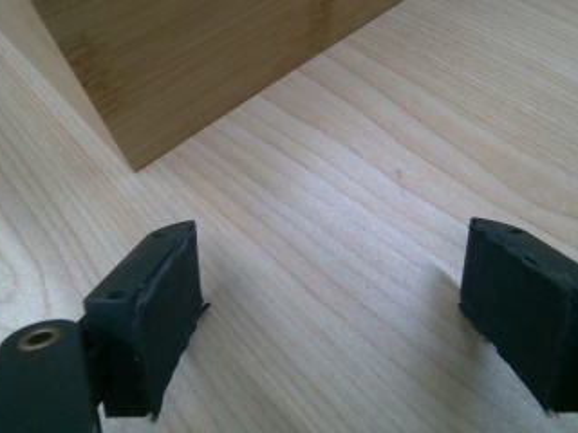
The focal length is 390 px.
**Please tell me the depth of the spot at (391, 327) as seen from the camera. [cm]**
9.9 cm.

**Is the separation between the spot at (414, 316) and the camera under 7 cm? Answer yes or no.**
No.

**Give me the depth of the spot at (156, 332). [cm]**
6.8 cm from the camera.

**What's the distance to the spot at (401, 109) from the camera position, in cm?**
Somewhere near 13.7 cm.

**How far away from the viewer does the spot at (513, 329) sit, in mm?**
Close to 70 mm.

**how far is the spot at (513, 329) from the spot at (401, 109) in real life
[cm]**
About 8.9 cm apart.

